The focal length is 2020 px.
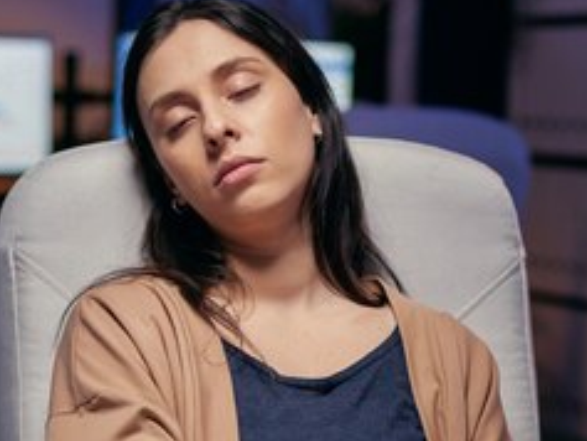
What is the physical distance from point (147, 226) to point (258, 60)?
0.20 meters

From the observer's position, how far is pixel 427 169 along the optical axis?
2.20 meters

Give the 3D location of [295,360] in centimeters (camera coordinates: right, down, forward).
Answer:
(0, 14, 197)

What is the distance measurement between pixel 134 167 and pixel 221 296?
177 mm

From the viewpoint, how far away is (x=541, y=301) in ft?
16.6

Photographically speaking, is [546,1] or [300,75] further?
[546,1]

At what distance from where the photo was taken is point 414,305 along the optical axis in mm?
2046

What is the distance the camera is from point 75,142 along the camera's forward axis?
211 inches

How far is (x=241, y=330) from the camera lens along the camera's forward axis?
1.97 metres

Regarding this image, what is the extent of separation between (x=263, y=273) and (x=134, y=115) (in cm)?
21

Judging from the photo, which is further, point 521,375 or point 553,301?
point 553,301

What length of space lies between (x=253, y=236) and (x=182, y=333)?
166 mm

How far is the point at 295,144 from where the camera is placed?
6.57 ft

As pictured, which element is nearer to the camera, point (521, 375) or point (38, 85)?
point (521, 375)

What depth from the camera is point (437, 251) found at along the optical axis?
2156 millimetres

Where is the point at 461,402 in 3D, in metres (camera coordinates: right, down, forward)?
(0.17, 0.18, 1.98)

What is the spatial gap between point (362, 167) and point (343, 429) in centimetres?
36

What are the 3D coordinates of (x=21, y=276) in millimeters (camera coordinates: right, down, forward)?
(-268, 55, 1992)

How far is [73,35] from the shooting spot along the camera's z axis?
590cm

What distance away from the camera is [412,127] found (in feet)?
12.7

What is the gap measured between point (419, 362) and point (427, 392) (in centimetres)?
3
